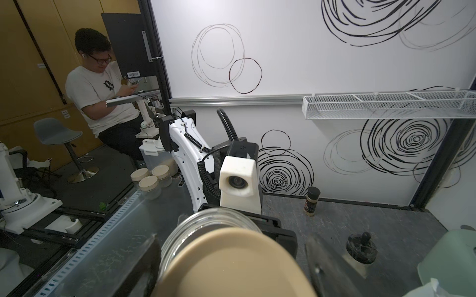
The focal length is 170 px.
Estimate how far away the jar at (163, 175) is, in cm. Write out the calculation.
Real size ≈ 10.8 cm
Opposite edges: (157, 166), (169, 185)
Size in pixels = √((169 - 157)² + (185 - 166)²) = 22 px
Depth = focal length × real size / size in pixels = 170 × 10.8 / 22 = 83.5 cm
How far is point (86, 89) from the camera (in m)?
1.29
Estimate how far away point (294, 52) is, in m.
0.55
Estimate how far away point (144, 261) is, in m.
0.07
